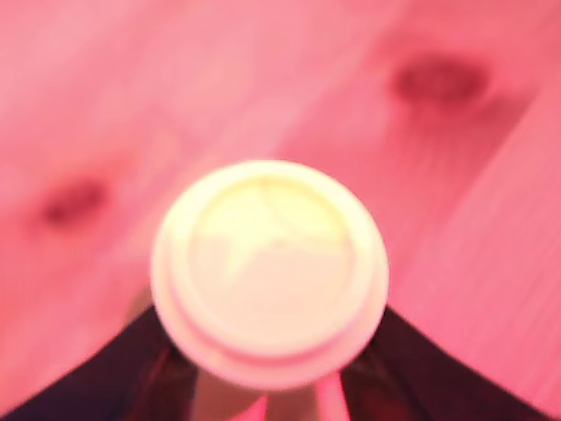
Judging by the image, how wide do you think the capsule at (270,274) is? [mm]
Approximately 35 mm
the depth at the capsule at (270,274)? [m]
Approximately 0.094 m
